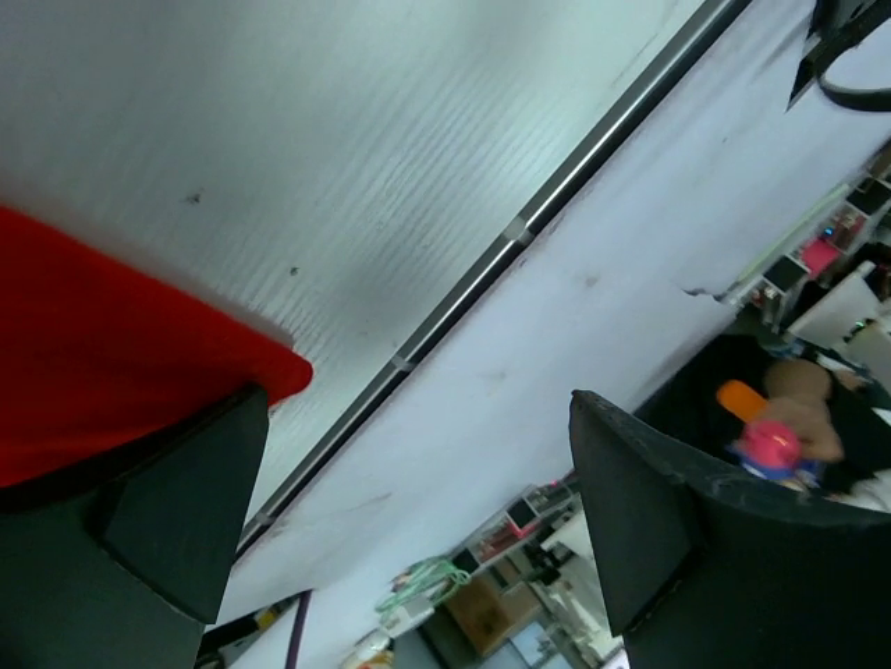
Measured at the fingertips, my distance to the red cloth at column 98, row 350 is 7.6 centimeters.
